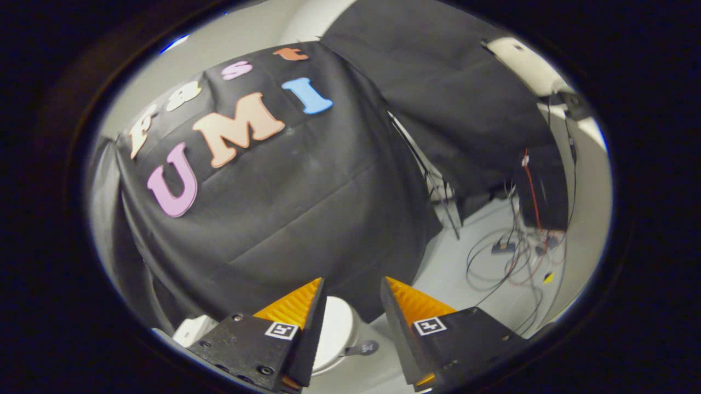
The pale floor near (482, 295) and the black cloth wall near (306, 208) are 66 centimeters apart.
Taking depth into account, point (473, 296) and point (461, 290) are 6 centimeters apart.
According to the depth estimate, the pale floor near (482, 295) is 32 centimeters from the camera.
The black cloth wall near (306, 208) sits 60 centimeters from the camera.
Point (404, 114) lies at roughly 76 centimeters from the camera.
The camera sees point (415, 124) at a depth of 76 centimeters.
